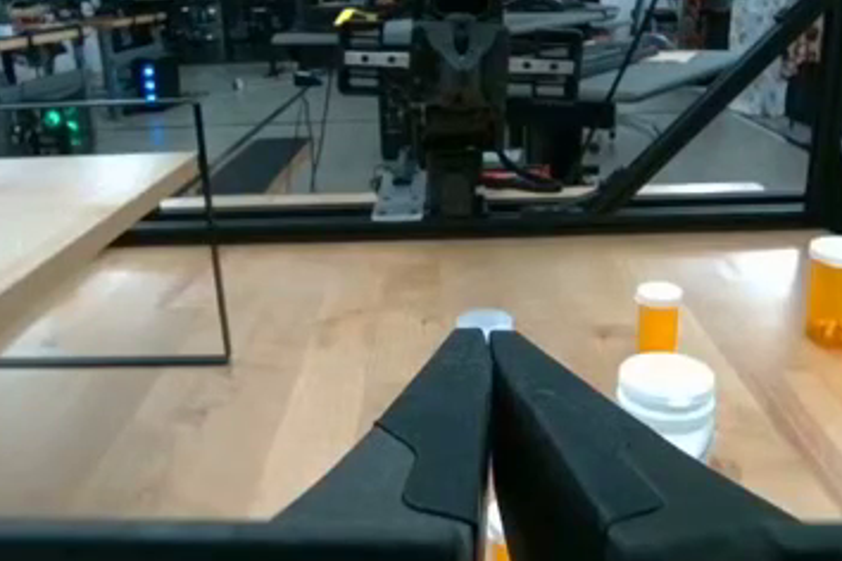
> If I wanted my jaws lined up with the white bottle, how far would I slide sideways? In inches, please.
The lateral offset of the white bottle from the gripper fingertips is 3.6 inches right.
